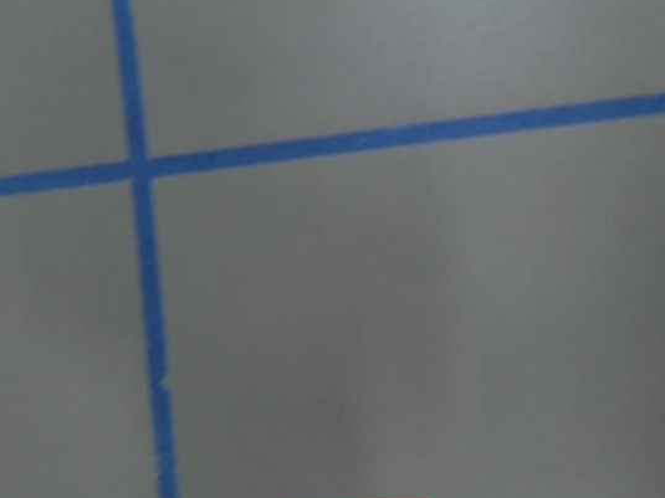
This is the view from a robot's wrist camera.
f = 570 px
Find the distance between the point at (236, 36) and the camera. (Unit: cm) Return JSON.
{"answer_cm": 28.1}
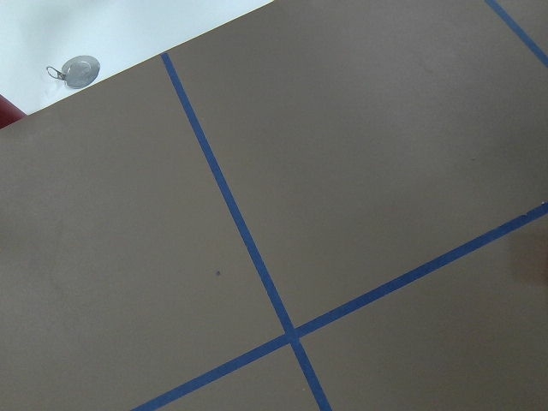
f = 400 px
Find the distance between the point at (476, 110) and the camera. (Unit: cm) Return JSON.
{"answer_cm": 45.6}
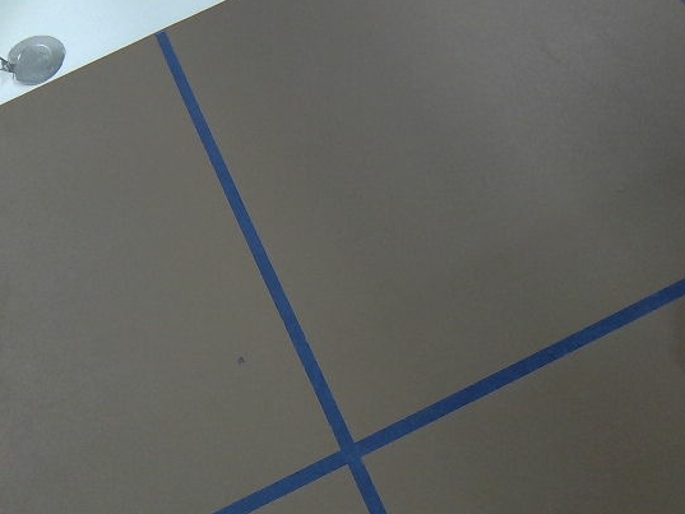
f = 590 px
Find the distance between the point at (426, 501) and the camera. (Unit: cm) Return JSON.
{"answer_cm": 38.7}
